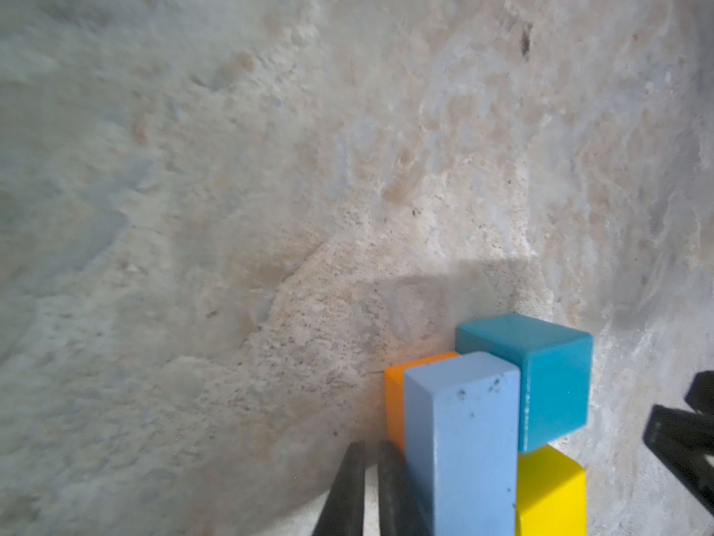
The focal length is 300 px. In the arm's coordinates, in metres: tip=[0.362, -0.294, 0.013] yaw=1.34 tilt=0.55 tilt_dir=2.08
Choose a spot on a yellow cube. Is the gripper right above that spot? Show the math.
Yellow cube: at (552, 477)
Going straight down, the gripper lands at: (363, 449)
Error right in the image ≈ 0.054 m
Error up in the image ≈ -0.006 m
Image right, in the arm's axes = (cos(yaw), sin(yaw)) = (cos(1.34), sin(1.34)) = (0.229, 0.973)
Image up, in the arm's axes = (-sin(yaw), cos(yaw)) = (-0.973, 0.229)
Move = error right × image right + error up × image up = 0.054 × (0.229, 0.973) + (-0.006) × (-0.973, 0.229) = (0.018, 0.051) m
Goal = tip + move = (0.362, -0.294) + (0.018, 0.051) = (0.380, -0.243) m
Length of the move = √(0.018² + 0.051²) = 0.054 m
Lined up (within 0.02 m)? 0.054 ≥ 0.02, so no
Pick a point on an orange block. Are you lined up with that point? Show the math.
Orange block: at (394, 374)
Going straight down, the gripper lands at: (363, 449)
Error right in the image ≈ 0.007 m
Error up in the image ≈ 0.025 m
Image right, in the arm's axes = (cos(yaw), sin(yaw)) = (cos(1.34), sin(1.34)) = (0.229, 0.973)
Image up, in the arm's axes = (-sin(yaw), cos(yaw)) = (-0.973, 0.229)
Move = error right × image right + error up × image up = 0.007 × (0.229, 0.973) + 0.025 × (-0.973, 0.229) = (-0.023, 0.013) m
Goal = tip + move = (0.362, -0.294) + (-0.023, 0.013) = (0.339, -0.281) m
Length of the move = √((-0.023)² + 0.013²) = 0.026 m
Lined up (within 0.02 m)? 0.026 ≥ 0.02, so no
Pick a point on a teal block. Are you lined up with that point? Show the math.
Teal block: at (549, 349)
Going straight down, the gripper lands at: (363, 449)
Error right in the image ≈ 0.043 m
Error up in the image ≈ 0.035 m
Image right, in the arm's axes = (cos(yaw), sin(yaw)) = (cos(1.34), sin(1.34)) = (0.229, 0.973)
Image up, in the arm's axes = (-sin(yaw), cos(yaw)) = (-0.973, 0.229)
Move = error right × image right + error up × image up = 0.043 × (0.229, 0.973) + 0.035 × (-0.973, 0.229) = (-0.024, 0.050) m
Goal = tip + move = (0.362, -0.294) + (-0.024, 0.050) = (0.338, -0.244) m
Length of the move = √((-0.024)² + 0.050²) = 0.055 m
Lined up (within 0.02 m)? 0.055 ≥ 0.02, so no
